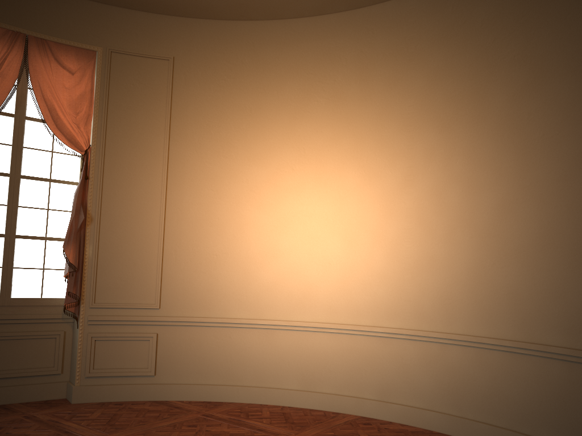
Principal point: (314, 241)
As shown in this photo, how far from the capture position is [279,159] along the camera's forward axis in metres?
5.57

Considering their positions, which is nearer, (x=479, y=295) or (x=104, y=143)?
(x=479, y=295)

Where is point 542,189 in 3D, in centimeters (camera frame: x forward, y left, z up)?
(399, -181, 41)

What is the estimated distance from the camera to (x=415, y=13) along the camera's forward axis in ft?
16.6

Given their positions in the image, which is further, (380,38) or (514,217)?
(380,38)

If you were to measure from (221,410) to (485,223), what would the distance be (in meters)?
3.11

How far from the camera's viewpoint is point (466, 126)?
4608 mm

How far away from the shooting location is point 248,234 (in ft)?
18.2

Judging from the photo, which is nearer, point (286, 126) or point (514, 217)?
point (514, 217)

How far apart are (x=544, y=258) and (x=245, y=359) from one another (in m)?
3.16

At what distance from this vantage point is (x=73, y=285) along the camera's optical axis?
16.9 feet

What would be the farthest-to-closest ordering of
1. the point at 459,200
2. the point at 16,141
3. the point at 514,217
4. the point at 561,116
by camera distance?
the point at 16,141 → the point at 459,200 → the point at 514,217 → the point at 561,116

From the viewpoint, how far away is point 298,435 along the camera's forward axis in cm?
431

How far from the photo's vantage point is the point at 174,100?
5.64 m

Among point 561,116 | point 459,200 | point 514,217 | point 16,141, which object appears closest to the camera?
point 561,116

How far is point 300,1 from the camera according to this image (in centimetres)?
533

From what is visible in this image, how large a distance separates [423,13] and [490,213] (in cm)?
217

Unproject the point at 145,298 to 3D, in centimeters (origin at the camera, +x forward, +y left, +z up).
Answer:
(543, 181, -62)

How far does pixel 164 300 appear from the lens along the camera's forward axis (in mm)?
5462

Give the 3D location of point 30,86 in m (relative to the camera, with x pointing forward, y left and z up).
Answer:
(5.29, 2.98, 1.63)

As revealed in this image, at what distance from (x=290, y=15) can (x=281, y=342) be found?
361 centimetres

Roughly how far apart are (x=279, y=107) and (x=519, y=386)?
146 inches

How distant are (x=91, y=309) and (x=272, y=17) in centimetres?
375
